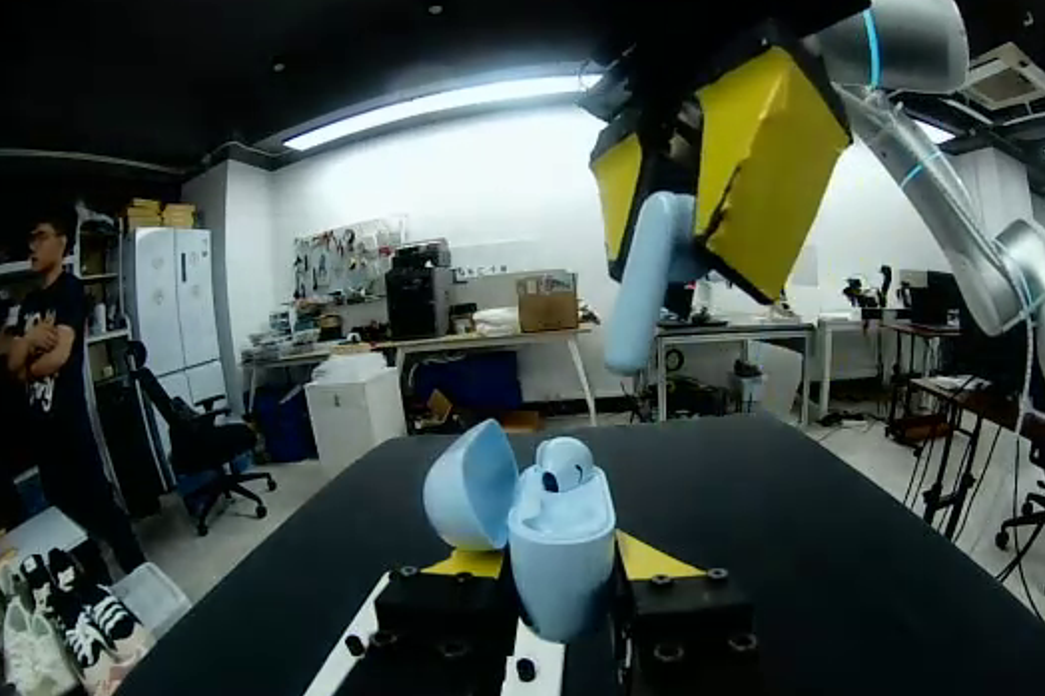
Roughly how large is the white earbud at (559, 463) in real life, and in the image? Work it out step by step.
Real span ≈ 1.4 cm
Edges: (540, 470), (591, 454)
Span in pixels = √((591 − 540)² + (470 − 454)²) = 53 px
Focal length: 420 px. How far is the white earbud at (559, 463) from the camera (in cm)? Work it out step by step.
Distance from the camera = focal length × real span ÷ span in pixels = 420 × 1.4 ÷ 53 = 11.1 cm
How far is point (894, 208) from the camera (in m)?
2.647
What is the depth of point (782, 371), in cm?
257.5
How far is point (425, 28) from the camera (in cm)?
220.4
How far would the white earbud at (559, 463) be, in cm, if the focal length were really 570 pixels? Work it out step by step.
Distance from the camera = focal length × real span ÷ span in pixels = 570 × 1.4 ÷ 53 = 15.1 cm
